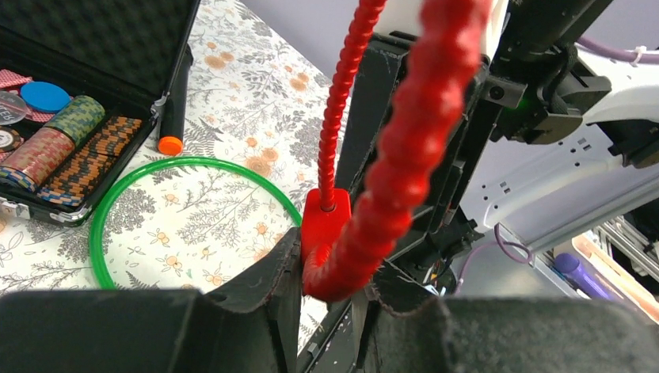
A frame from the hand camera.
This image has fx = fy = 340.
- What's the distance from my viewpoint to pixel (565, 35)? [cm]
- 20.8 cm.
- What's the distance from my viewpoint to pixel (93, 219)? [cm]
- 39.7 cm.
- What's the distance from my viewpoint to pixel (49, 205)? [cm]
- 35.7 cm.
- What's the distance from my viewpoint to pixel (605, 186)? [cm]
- 67.2 cm.
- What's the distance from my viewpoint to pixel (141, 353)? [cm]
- 3.0 cm.
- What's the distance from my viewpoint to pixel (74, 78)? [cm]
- 46.2 cm.
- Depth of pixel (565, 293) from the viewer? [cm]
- It's 78.0 cm away.
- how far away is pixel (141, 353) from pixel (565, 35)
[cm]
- Close to 26.4 cm.
